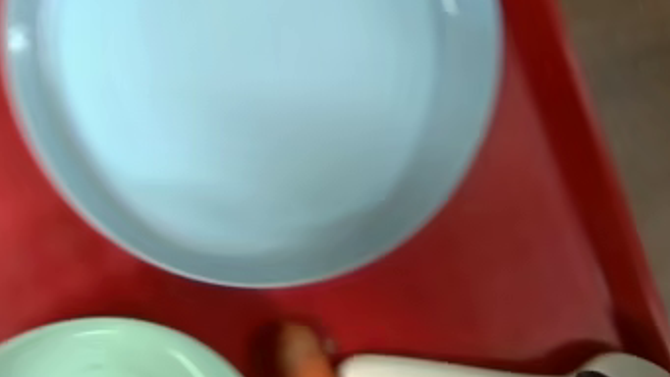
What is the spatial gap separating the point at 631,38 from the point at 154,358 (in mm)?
253

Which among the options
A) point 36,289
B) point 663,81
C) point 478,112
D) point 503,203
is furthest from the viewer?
point 663,81

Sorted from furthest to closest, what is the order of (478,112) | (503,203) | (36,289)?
(503,203), (478,112), (36,289)

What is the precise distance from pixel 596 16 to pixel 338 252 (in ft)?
0.53

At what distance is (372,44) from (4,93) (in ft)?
0.47

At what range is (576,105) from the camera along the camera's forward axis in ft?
0.92

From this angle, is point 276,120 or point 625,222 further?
point 625,222

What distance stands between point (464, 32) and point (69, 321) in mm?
194

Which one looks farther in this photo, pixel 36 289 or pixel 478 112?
pixel 478 112

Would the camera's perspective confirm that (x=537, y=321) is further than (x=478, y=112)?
Yes

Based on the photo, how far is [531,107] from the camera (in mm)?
290

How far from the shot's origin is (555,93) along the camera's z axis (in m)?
0.28

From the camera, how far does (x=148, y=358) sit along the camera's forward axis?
0.24 meters

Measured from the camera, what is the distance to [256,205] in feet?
0.83

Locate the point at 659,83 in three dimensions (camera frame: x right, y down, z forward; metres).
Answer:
(0.149, -0.049, 0.312)

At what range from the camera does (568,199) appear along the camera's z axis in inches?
11.76

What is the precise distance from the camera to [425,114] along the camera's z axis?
271mm

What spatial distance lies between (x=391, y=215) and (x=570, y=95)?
0.09 meters

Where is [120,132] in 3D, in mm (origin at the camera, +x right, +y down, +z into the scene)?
(-82, -21, 235)

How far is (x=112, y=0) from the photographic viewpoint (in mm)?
230

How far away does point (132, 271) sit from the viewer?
0.796ft

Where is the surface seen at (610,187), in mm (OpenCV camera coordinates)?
(117, -1, 288)
